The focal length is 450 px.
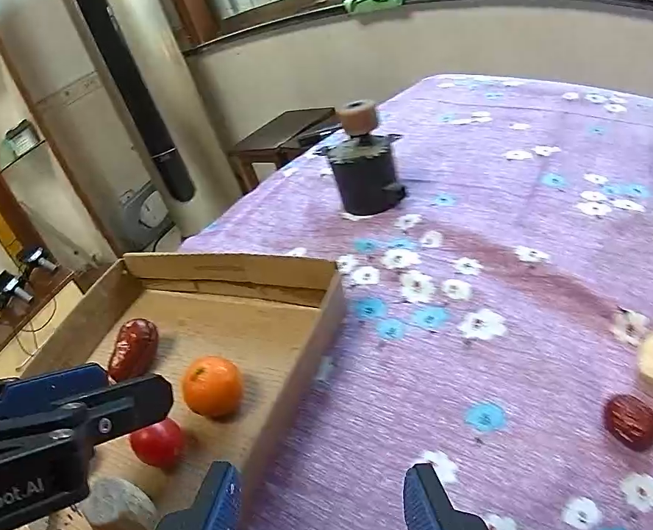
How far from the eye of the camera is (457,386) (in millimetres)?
228

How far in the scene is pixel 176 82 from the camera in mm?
1750

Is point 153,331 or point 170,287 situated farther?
point 170,287

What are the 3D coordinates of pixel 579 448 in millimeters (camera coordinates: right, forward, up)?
(122, 178, -81)

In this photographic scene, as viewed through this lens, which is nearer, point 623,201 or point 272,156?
point 623,201

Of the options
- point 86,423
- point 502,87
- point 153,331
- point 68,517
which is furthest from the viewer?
point 502,87

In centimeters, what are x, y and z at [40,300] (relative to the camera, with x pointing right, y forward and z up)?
(-108.6, 148.4, -8.5)

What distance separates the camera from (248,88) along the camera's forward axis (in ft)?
6.148

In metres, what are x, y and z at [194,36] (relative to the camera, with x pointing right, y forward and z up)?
(-0.585, 1.847, 1.084)

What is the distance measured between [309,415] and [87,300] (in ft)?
0.704

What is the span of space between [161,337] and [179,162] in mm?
1713

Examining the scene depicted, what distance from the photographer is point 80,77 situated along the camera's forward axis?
1757 millimetres

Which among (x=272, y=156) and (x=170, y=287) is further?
(x=272, y=156)

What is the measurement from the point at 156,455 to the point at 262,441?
0.066 meters

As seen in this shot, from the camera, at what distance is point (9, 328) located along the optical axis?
142.6 centimetres

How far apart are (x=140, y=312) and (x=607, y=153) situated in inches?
18.31

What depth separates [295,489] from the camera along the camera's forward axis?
8.04 inches

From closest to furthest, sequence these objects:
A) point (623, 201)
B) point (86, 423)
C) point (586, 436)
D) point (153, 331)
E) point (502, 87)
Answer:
point (86, 423) → point (586, 436) → point (153, 331) → point (623, 201) → point (502, 87)

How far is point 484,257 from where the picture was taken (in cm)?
30.1

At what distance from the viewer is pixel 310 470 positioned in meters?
0.211

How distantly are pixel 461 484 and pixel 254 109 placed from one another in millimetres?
1967

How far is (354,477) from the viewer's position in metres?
0.202

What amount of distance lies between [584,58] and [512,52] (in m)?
0.214
